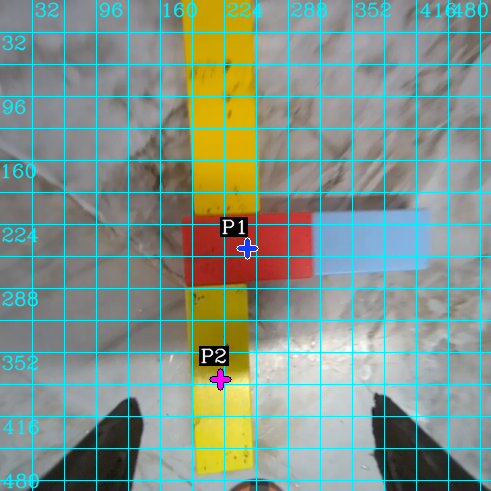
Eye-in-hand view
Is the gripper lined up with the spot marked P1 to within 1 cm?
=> no
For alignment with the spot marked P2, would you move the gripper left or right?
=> left
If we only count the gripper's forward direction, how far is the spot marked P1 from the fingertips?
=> about 5.6 cm
